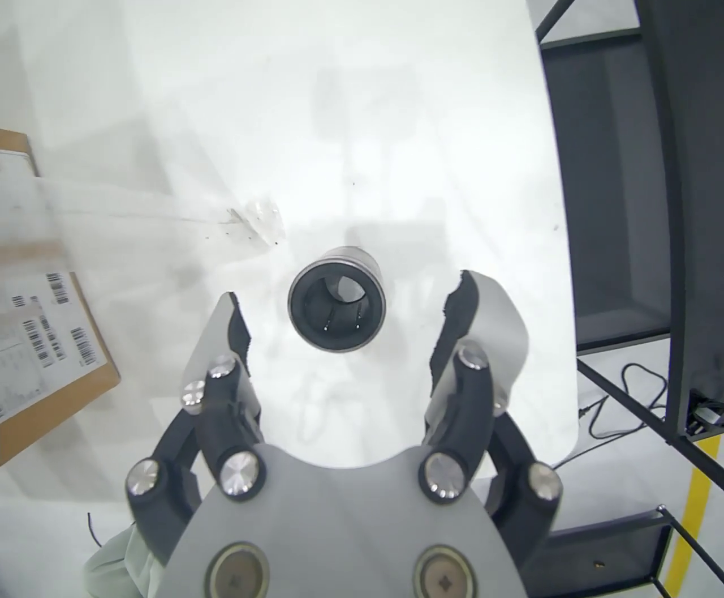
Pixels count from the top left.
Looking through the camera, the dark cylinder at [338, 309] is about 0.187 metres away.
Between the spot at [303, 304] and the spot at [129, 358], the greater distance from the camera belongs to the spot at [129, 358].
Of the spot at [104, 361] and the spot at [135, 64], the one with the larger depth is the spot at [104, 361].
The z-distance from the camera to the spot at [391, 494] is 0.053 metres.
